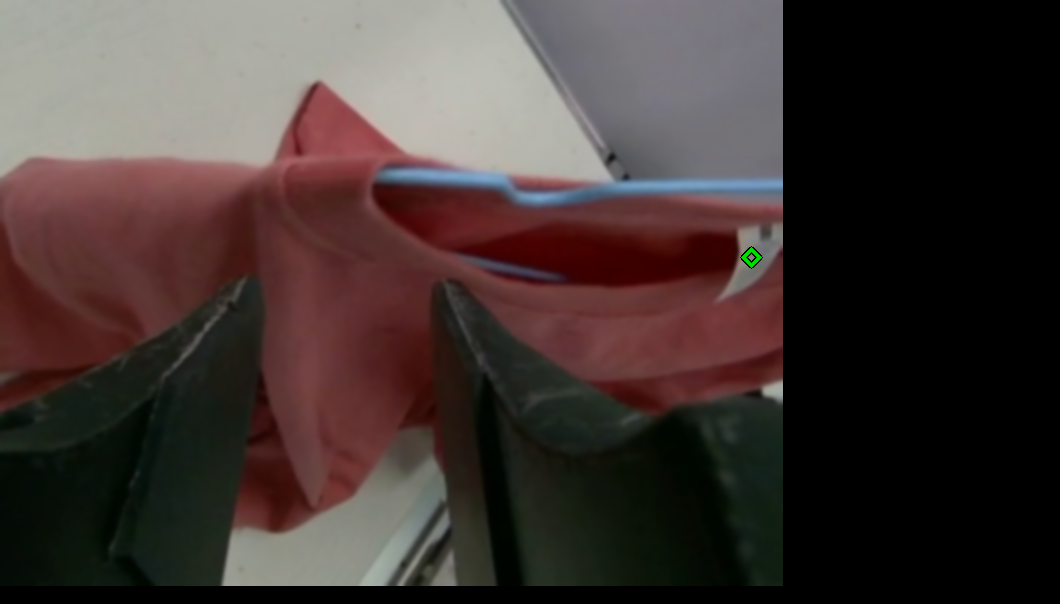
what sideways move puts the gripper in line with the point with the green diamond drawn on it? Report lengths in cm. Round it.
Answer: Right: 14 centimetres
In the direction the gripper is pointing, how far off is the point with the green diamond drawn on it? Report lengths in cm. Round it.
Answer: Approx. 6 centimetres
